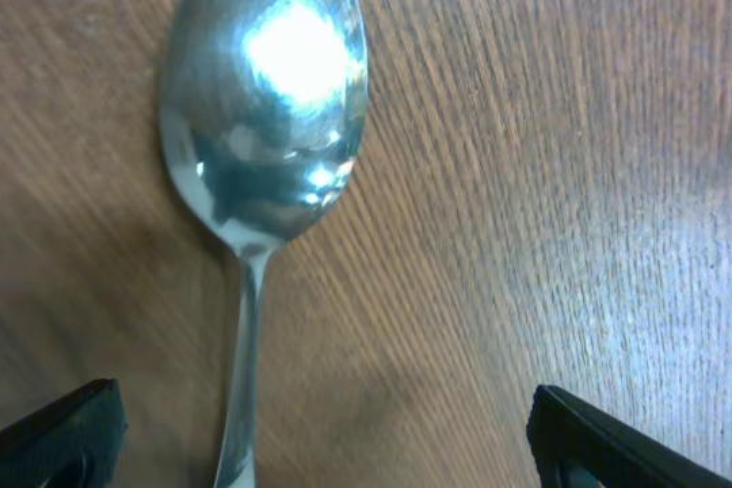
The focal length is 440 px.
### how much further does the gripper need to advance to be level with the spoon at (265, 76)
Options: 27 mm | 14 mm | 4 mm | 8 mm
27 mm

### How far to the side of the end effector does the spoon at (265, 76) lie in millimetres?
Left by 12 mm.

### up or down in the cam view to aim at the spoon at (265, 76)
Options: down | up
up

